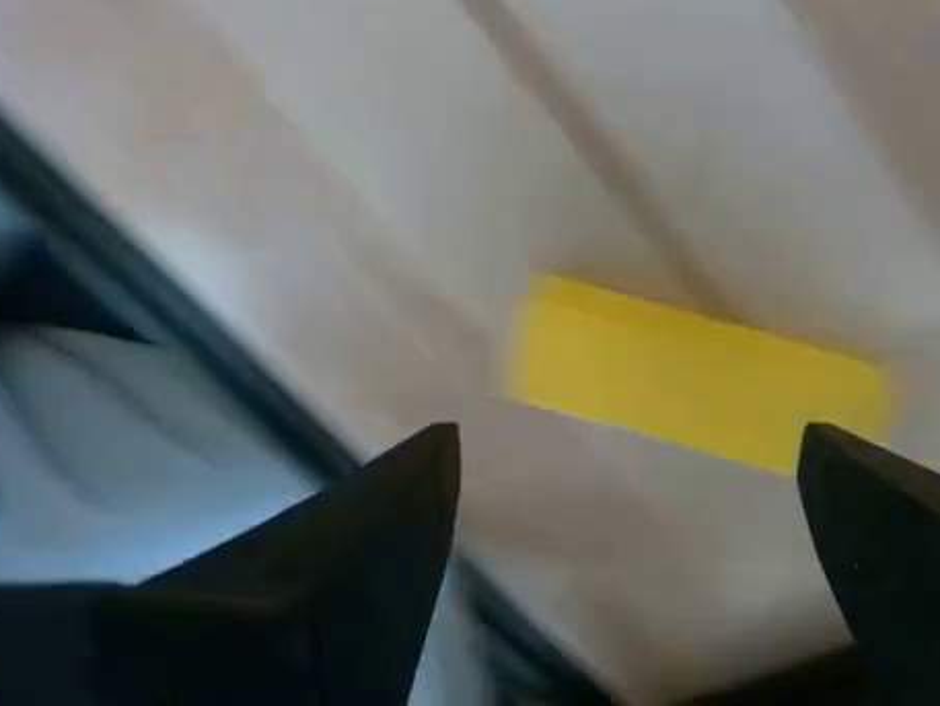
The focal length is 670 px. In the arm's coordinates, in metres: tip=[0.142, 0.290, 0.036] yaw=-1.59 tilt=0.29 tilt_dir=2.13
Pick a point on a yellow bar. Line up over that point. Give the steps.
Yellow bar: pixel (696, 385)
Going straight down, the gripper lands at: (661, 344)
Error right in the picture: about 0.008 m
Error up in the picture: about -0.010 m
Picture right, in the arm's axes = (cos(yaw), sin(yaw)) = (cos(-1.59), sin(-1.59)) = (-0.019, -1.000)
Picture up, in the arm's axes = (-sin(yaw), cos(yaw)) = (1.000, -0.019)
Move = error right * picture right + error up * picture up = 0.008 * (-0.019, -1.000) + (-0.010) * (1.000, -0.019) = (-0.010, -0.008) m
Target = tip + move = (0.142, 0.290) + (-0.010, -0.008) = (0.132, 0.282) m
Length of the move = sqrt((-0.010)^2 + (-0.008)^2) = 0.013 m
Lined up before moving (within 0.02 m)? 0.013 < 0.02, so yes
